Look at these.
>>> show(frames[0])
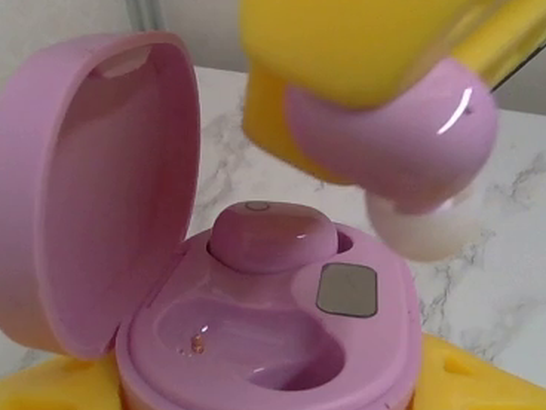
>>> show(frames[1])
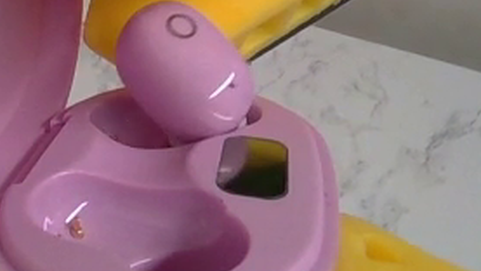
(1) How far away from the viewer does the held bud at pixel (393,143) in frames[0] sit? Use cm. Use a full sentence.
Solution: The depth of the held bud at pixel (393,143) in frames[0] is 5.2 cm.
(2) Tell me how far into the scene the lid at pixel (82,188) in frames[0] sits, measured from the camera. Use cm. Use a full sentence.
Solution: The photo places the lid at pixel (82,188) in frames[0] at a depth of 8.2 cm.
